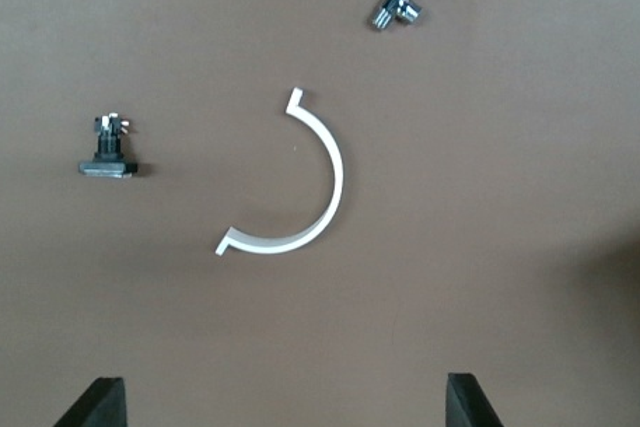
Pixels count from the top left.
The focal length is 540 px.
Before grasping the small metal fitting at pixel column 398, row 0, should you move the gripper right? yes
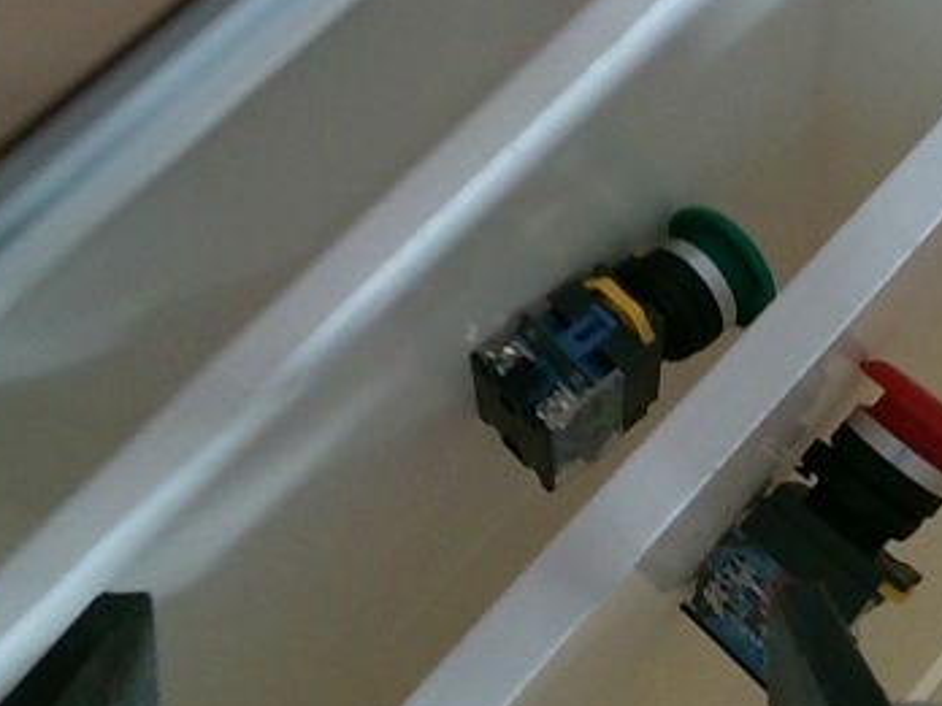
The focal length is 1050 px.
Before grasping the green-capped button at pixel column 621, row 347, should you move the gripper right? yes
